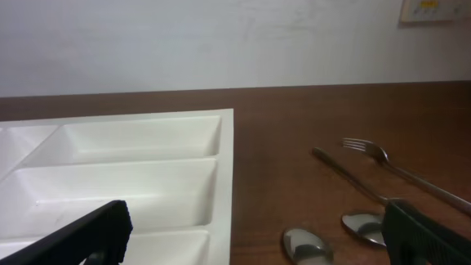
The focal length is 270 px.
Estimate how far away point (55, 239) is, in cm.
6.5
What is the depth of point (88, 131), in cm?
40.3
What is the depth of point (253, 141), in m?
0.431
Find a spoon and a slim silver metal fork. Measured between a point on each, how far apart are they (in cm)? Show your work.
Spoon: pixel (308, 251), depth ~ 26.3 cm
Slim silver metal fork: pixel (365, 146), depth ~ 40.7 cm
Difference in the image plane ~ 14.7 cm
Depth difference = 40.7 - 26.3 = 14.4 cm
Distance = sqrt(difference in the image plane**2 + depth difference**2) = sqrt(14.7**2 + 14.4**2) = 20.6 cm
